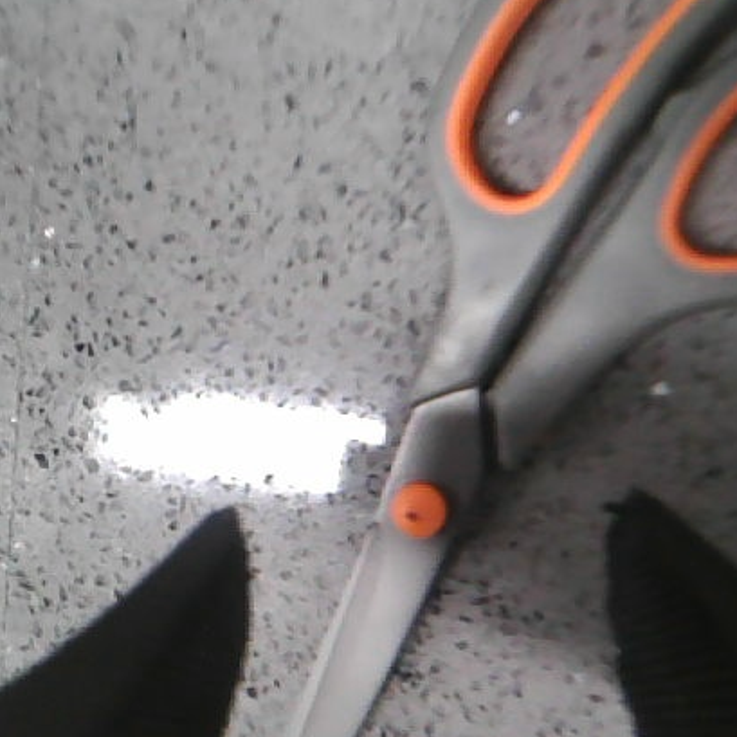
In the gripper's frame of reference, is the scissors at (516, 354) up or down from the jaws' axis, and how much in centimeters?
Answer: 1.2 cm up.
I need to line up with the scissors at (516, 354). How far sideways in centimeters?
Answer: 1.4 cm right.
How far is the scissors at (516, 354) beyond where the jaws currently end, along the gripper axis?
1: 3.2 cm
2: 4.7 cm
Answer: 2
